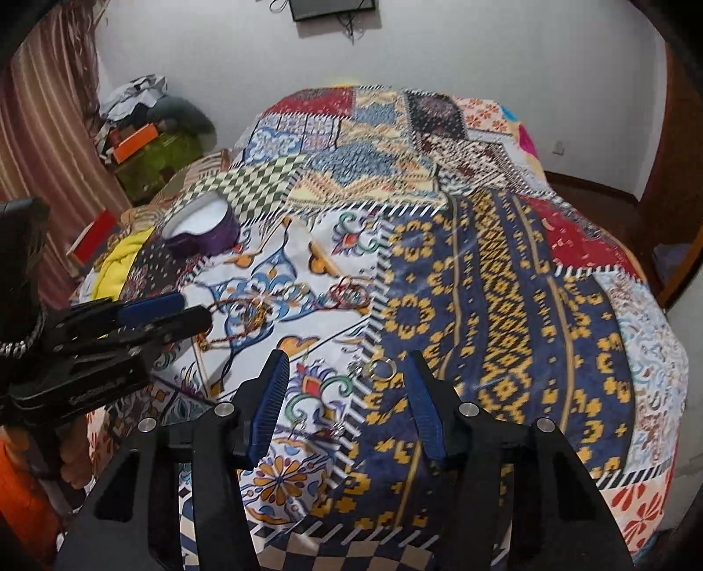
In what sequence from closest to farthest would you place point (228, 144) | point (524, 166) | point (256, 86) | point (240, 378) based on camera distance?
point (240, 378)
point (524, 166)
point (256, 86)
point (228, 144)

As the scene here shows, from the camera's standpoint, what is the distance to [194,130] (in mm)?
1310

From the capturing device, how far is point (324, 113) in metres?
0.584

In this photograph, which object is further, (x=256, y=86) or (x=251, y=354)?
(x=256, y=86)

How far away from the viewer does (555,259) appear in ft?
0.529

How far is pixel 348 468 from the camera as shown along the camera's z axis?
0.132 meters

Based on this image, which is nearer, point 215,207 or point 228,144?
point 215,207

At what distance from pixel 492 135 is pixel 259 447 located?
0.729 m

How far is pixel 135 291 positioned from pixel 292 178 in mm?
253

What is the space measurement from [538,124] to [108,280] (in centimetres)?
189.2

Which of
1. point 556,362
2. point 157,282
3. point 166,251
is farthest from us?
point 166,251

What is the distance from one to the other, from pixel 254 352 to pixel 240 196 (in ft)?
0.770

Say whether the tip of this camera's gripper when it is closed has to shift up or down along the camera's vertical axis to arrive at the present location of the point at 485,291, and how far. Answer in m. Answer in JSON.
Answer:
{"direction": "up", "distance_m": 0.036}

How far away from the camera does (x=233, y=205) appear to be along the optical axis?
334 mm

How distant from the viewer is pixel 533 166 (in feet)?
1.554

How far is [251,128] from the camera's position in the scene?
58.3 centimetres

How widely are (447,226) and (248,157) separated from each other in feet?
1.570

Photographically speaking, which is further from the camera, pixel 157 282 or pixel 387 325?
pixel 157 282

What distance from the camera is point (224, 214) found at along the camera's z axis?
0.957ft

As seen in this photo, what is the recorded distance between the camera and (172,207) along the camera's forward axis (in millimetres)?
363

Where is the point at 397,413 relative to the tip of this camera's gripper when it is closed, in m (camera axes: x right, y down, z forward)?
(0.030, 0.033, 0.010)

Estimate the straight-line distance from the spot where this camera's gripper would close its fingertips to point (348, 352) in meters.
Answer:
0.060

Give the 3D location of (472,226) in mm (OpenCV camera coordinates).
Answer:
(118, -58, 224)

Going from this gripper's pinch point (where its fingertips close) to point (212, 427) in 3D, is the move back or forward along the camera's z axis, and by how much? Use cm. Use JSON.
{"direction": "back", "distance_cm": 6.6}

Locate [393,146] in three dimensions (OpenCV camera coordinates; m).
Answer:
(0.077, -0.223, 0.373)

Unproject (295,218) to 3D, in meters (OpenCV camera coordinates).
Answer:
(-0.047, -0.072, 0.262)

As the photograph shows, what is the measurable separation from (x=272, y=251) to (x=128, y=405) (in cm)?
20.5
